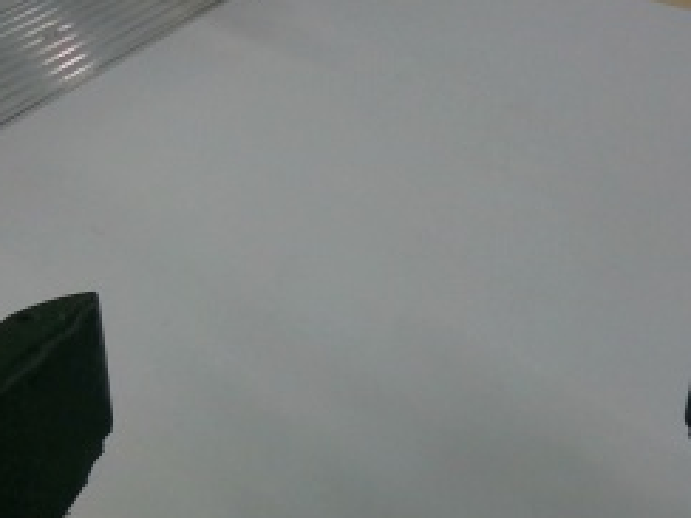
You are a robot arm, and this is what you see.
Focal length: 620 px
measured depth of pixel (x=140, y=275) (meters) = 0.23
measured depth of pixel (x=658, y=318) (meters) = 0.21
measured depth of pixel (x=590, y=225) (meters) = 0.24
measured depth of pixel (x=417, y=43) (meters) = 0.32
